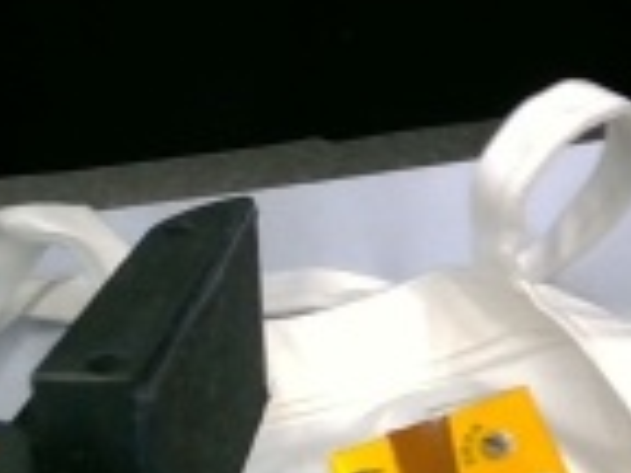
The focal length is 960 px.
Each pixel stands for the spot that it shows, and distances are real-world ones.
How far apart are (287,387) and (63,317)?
0.342ft

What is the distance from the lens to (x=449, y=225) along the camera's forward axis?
37.6 cm

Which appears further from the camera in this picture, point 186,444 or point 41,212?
point 41,212

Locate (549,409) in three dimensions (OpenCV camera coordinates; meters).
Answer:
(0.061, 0.045, 0.242)

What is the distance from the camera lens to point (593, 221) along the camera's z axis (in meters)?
0.308

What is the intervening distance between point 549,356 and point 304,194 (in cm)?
17.6

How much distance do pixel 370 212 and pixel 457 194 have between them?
37mm

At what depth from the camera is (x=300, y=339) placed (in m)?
0.313

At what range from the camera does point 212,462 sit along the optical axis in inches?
3.32

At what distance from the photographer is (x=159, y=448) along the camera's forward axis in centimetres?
7.2

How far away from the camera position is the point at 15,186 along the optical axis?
142.1 cm

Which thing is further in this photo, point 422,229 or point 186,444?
point 422,229

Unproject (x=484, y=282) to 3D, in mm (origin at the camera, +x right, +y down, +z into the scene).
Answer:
(49, 13, 274)

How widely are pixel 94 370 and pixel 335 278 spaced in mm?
288

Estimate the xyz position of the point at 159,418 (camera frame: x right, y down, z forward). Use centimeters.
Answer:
(-1.1, 1.3, 7.2)

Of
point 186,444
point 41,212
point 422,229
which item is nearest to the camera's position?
point 186,444

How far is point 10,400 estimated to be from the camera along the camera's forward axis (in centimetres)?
34.7

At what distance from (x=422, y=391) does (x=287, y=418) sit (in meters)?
0.043

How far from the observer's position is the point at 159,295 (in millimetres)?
82

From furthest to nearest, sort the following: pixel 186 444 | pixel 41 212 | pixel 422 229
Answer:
pixel 422 229, pixel 41 212, pixel 186 444

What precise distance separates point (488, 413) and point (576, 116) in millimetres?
113

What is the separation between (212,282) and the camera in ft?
0.277
